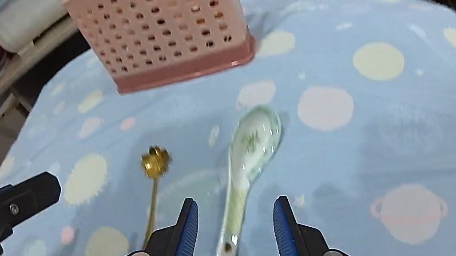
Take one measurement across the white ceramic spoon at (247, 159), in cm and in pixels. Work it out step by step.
Real size ≈ 9.6 cm
Opposite edges: (220, 233), (267, 107)
Apparent size = √((267 − 220)² + (233 − 107)²) = 134 px
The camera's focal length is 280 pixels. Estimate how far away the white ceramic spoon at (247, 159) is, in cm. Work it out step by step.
Depth = focal length × real size ÷ apparent size = 280 × 9.6 ÷ 134 = 20.1 cm
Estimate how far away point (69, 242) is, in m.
0.21
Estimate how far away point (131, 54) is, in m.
0.29
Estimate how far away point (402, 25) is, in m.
0.26
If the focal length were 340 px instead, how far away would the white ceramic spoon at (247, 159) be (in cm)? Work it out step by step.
Depth = focal length × real size ÷ apparent size = 340 × 9.6 ÷ 134 = 24.4 cm
